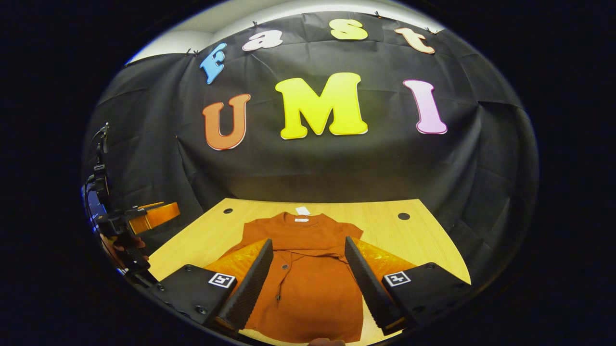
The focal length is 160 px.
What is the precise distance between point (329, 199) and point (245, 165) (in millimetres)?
461

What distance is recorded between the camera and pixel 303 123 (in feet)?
1.980

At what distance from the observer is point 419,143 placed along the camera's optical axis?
53.5 cm

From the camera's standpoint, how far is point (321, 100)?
0.560 m

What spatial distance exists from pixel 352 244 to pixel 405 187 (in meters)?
0.657

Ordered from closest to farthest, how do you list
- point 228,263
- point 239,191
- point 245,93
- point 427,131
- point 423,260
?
point 228,263 → point 423,260 → point 427,131 → point 245,93 → point 239,191

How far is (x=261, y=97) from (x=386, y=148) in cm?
61.0

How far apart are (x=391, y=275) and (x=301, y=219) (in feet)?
1.868

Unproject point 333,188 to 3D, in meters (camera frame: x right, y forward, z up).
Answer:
(0.113, 0.702, -0.061)

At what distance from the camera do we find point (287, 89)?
569 millimetres

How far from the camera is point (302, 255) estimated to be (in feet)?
1.344

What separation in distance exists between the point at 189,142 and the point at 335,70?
964 mm

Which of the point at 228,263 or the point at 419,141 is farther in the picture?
the point at 419,141

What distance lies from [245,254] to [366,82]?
2.376 feet

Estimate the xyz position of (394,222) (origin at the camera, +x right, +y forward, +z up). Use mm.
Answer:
(335, 512, -203)

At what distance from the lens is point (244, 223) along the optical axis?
0.599 meters

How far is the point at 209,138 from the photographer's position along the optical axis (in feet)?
2.370

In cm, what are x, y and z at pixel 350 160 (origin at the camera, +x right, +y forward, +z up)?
(17.4, 62.5, 7.8)

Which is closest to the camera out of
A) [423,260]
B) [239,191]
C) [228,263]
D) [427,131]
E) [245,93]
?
[228,263]

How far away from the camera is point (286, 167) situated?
69.2 cm

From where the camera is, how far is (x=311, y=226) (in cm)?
55.4

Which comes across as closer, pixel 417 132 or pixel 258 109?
pixel 417 132
